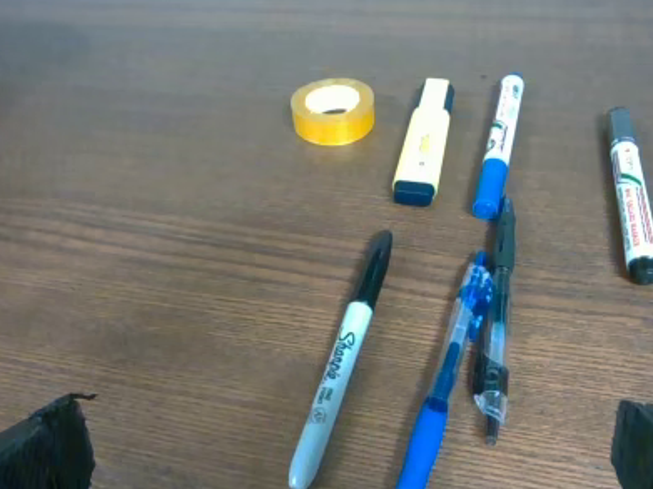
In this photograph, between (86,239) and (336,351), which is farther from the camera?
(86,239)

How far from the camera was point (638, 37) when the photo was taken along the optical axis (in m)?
0.42

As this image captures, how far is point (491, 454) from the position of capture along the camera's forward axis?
0.22 metres

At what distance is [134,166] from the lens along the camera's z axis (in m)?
0.37

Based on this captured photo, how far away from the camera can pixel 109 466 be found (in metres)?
0.23

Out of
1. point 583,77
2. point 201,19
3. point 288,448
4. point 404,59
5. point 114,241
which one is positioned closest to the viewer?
point 288,448

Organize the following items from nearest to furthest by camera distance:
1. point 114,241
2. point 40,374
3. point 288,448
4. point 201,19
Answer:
point 288,448
point 40,374
point 114,241
point 201,19

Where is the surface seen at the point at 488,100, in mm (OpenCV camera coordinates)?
(117, -103, 380)

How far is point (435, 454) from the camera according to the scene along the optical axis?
21.4 centimetres

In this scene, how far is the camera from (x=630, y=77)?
38.6 centimetres

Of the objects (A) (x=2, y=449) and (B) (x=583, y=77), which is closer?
(A) (x=2, y=449)

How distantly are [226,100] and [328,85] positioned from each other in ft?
0.27

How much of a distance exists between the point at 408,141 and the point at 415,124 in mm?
18

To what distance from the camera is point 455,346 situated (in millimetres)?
244

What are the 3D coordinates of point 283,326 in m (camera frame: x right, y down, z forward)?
(-0.021, 0.040, 0.269)

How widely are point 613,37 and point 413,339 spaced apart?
0.34m

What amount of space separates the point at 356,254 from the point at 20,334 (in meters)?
0.17

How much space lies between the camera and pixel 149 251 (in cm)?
31.2

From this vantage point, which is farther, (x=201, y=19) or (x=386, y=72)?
(x=201, y=19)

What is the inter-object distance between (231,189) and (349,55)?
17.3 cm

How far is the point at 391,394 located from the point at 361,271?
0.231ft

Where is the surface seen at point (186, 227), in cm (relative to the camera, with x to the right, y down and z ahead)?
(-8.1, -1.0, 32.2)

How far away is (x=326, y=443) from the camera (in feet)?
0.73
